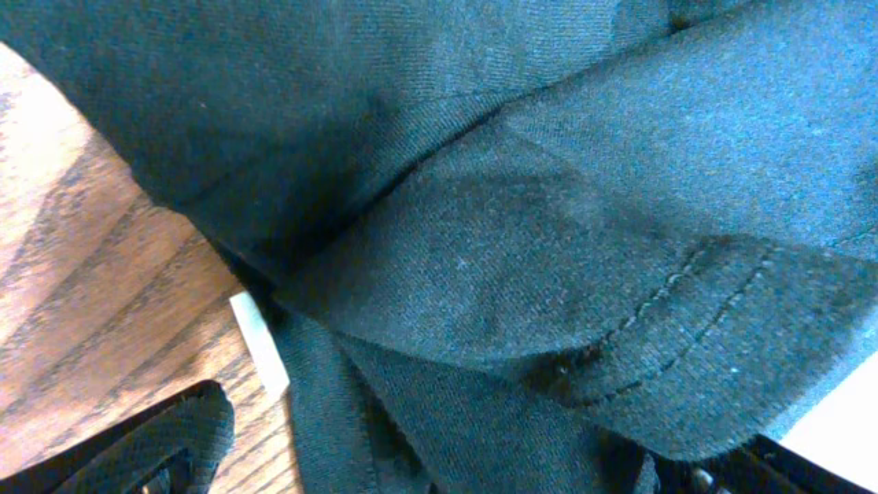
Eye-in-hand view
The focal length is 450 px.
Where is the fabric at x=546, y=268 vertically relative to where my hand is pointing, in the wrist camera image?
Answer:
A correction of 4.0 centimetres up.
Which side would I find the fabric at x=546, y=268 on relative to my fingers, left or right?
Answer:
Right, as far as I can tell.
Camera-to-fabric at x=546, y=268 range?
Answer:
About 6.7 centimetres from the camera.
